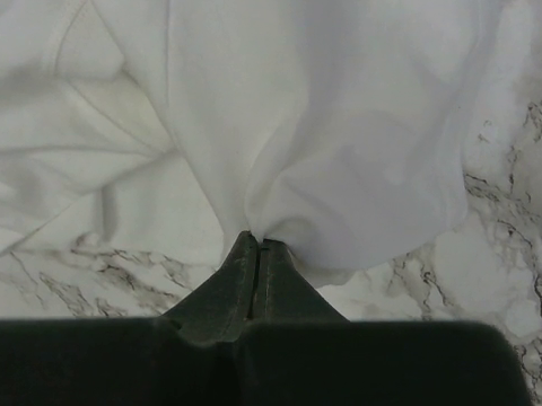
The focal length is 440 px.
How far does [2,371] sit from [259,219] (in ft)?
0.369

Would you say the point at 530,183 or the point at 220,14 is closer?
the point at 220,14

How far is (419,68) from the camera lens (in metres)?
0.175

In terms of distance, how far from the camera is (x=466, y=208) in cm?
25.2

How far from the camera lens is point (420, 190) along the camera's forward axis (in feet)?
0.634

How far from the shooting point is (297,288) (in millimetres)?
95

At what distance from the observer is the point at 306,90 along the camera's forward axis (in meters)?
0.157

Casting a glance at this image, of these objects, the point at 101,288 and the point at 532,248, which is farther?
the point at 101,288

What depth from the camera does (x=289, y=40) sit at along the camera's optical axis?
0.509ft

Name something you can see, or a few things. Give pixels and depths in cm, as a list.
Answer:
- shirt [300,79]: 15.6 cm

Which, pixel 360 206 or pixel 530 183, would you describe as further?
pixel 530 183

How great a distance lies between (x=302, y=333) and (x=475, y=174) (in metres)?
0.240

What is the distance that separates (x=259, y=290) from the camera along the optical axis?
0.312 ft

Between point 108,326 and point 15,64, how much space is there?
187mm

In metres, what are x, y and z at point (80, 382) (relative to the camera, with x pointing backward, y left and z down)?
(-0.032, 0.014, 0.013)

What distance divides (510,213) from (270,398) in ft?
0.868

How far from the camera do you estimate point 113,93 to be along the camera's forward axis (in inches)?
8.82

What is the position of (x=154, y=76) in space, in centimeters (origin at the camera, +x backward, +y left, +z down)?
(-16.3, 4.3, -4.7)
